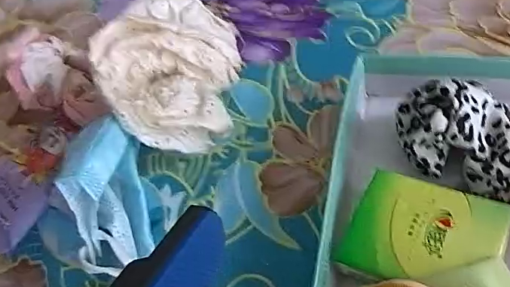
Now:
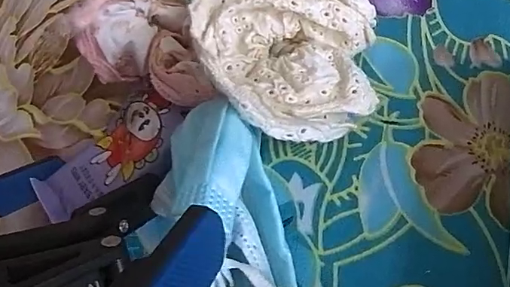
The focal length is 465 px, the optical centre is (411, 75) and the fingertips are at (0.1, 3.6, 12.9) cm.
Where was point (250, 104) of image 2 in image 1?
[127, 114]
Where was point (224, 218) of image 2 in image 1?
[93, 194]
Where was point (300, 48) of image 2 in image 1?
[171, 78]
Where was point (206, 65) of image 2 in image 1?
[99, 87]
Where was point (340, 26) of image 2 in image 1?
[206, 65]
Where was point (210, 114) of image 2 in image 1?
[98, 125]
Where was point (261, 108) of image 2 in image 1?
[135, 117]
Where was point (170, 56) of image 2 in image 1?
[79, 87]
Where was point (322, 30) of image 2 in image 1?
[191, 67]
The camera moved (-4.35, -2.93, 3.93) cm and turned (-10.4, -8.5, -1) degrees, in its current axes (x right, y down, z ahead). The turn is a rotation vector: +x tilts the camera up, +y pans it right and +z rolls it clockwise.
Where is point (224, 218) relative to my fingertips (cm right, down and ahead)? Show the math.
In image 1: (93, 194)
Lens distortion: too large to triangulate
Depth by eye ~ 12.4 cm
Right of the camera ~ -5.5 cm
Down from the camera ~ 4.2 cm
From the fingertips = (right, down, depth) - fingertips = (-5.5, 4.2, 12.4) - (0.1, 3.6, 12.9) = (-5.6, 0.6, -0.5) cm
Between the fingers? no
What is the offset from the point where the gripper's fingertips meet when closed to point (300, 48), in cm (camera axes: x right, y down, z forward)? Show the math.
In image 1: (171, 78)
Lens distortion: significant, but it mostly cancels in the depth
Corrected for the turn = (171, 78) rotated by (10.4, 8.5, 1) degrees = (251, -8)
Parallax in y = -8 - 48 = -56 px
Pixels from centre = -8 - 75 = -83 px
Depth = (focal length * move down - pixels from centre * move ahead) / parallax = (465 * (-2.93) - (-83) * 3.93) / (-56) = (-1362.45 - (-326.19)) / (-56) = -1036.26 / (-56) = 18.5 cm
Right of the camera = (x - centre x) * depth / focal length = (300 - 411) * 18.5 / 465 = -4.4 cm
Down from the camera = (y - centre y) * depth / focal length = (48 - 75) * 18.5 / 465 = -1.1 cm
From the fingertips = (right, down, depth) - fingertips = (-4.4, -1.1, 18.5) - (0.1, 3.6, 12.9) = (-4.5, -4.7, 5.6) cm
Between the fingers? no
